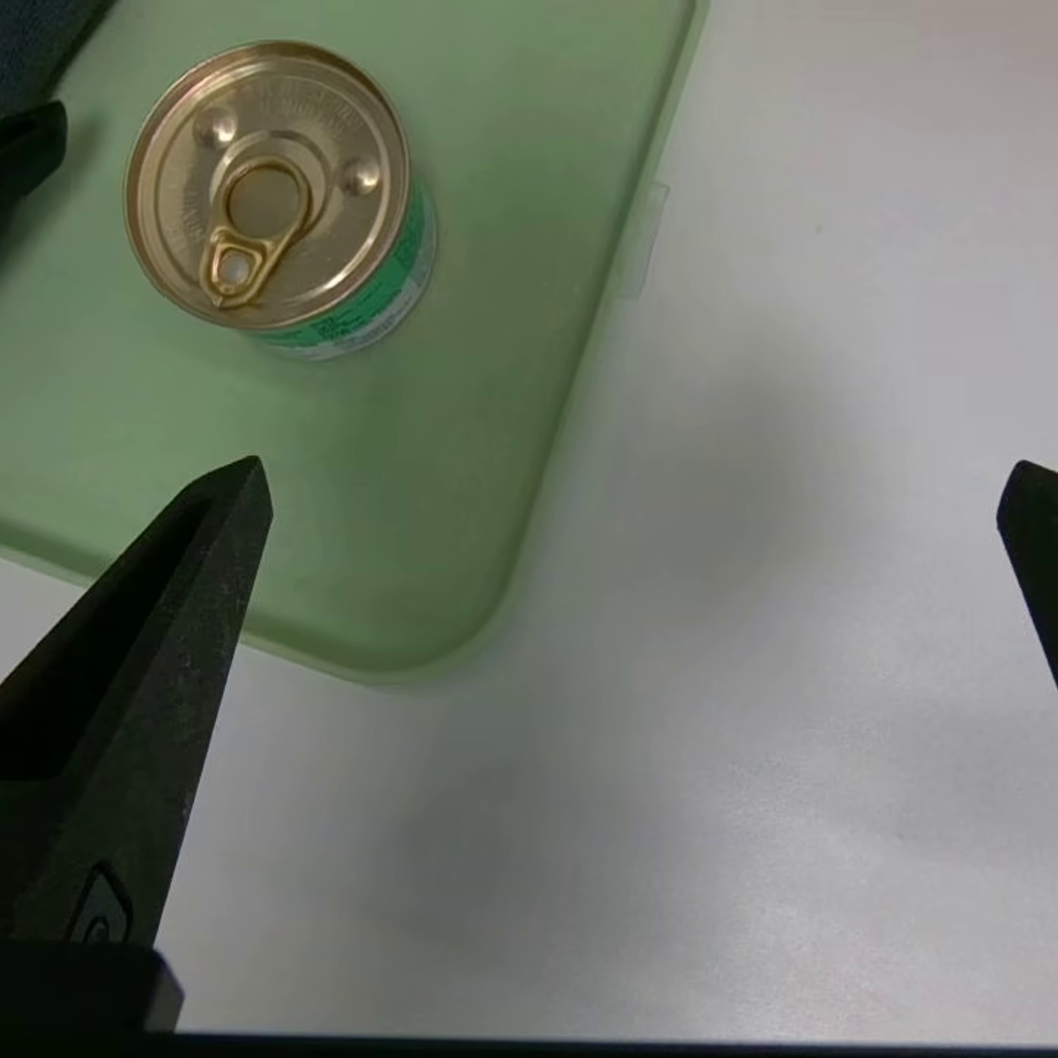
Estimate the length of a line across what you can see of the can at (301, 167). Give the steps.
True size ~ 6.3 cm
Endpoints: (232, 326), (347, 62)
Size in pixels = sqrt((347 - 232)**2 + (326 - 62)**2) = 288 px
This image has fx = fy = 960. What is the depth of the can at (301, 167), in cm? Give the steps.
Depth = focal length * true size / size in pixels = 960 * 6.3 / 288 = 21.0 cm
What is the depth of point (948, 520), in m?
0.225
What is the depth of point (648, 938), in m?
0.224
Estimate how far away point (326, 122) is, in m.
0.209
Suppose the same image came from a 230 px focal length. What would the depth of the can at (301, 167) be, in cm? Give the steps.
Depth = focal length * true size / size in pixels = 230 * 6.3 / 288 = 5.0 cm
